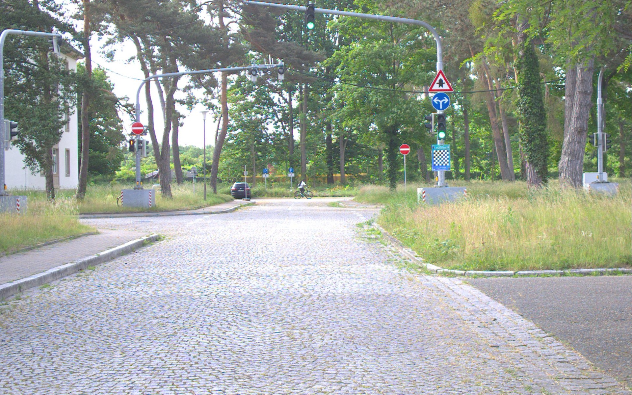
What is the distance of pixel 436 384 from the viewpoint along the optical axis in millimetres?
8384

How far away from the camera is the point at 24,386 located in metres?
8.34

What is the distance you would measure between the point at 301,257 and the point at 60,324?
9.25m

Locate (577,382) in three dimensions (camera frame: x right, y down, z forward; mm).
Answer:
(2028, 1449, 8694)

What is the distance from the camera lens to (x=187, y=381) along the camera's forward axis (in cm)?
843

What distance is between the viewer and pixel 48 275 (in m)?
17.4

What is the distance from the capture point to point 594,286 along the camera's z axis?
50.5 feet

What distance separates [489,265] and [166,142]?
145 feet

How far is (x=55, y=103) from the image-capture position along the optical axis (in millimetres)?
50658

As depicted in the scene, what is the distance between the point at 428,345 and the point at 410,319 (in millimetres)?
1745

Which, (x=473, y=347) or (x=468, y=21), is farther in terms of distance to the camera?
(x=468, y=21)

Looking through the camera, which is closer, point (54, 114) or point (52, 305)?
point (52, 305)

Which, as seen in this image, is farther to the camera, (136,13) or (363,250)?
(136,13)

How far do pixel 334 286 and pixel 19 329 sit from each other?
16.4 feet

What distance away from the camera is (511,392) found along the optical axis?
8.14 m

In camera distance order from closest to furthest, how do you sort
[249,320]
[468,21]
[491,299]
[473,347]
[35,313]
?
[473,347] → [249,320] → [35,313] → [491,299] → [468,21]

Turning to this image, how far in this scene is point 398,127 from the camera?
6669 centimetres

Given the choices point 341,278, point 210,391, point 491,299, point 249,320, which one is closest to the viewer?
point 210,391

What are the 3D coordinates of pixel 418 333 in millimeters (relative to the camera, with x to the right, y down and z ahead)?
(1022, 1358, 11000)

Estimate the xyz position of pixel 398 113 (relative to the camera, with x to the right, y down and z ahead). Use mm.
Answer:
(4832, -4527, 64197)

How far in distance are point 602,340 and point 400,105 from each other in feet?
181

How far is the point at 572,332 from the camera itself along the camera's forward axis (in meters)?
11.0

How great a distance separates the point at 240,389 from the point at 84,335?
3.41 metres
